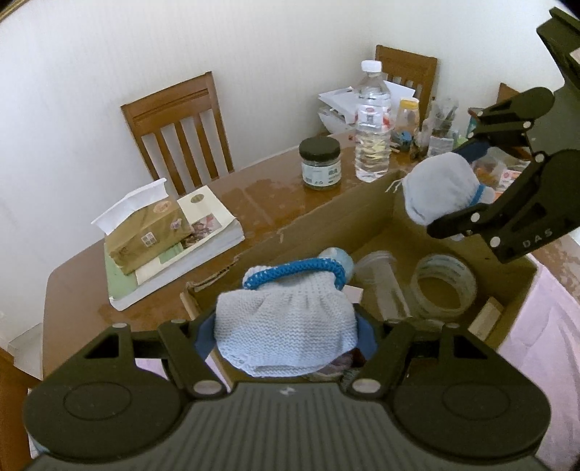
Q: If the tape roll started tipping sideways toward the black-lidded jar, which side of the tape roll, left or right as the camera sees it, would need a brace?
A: left
Q: To give the black-lidded jar more sideways clearance from the tape roll, which way should the black-lidded jar be slid in the image, right or left?
A: left
